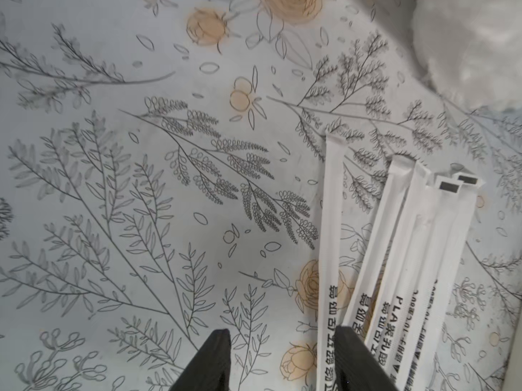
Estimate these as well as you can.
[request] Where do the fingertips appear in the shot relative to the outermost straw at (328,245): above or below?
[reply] In the shot, the fingertips are below the outermost straw at (328,245).
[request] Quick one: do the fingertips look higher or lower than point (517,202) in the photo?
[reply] The fingertips are lower in the photo.
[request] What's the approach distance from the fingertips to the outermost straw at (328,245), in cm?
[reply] It's 5.0 cm.
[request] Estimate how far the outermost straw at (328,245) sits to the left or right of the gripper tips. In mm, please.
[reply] Probably 28 mm right.
